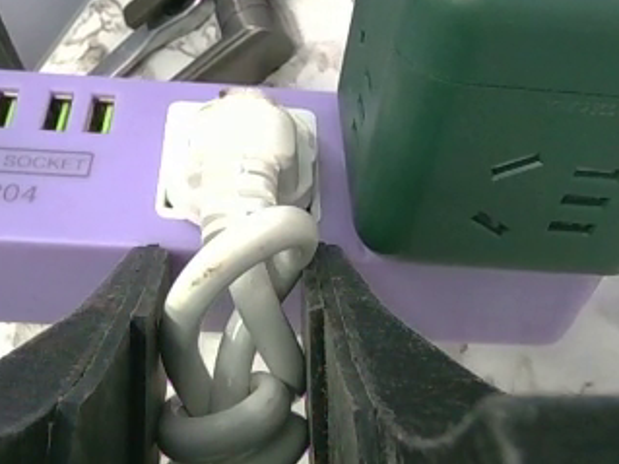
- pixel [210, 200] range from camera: 14 cm
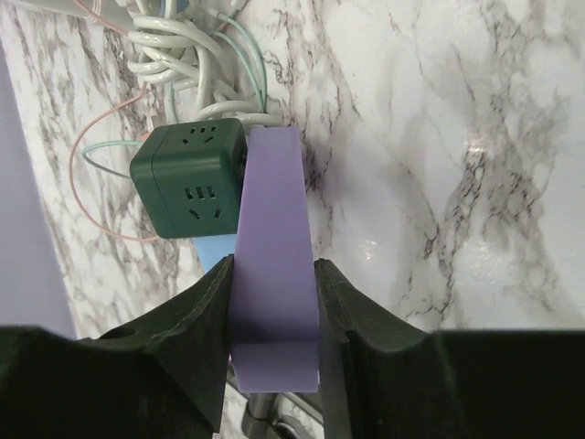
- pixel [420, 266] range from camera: 23 cm
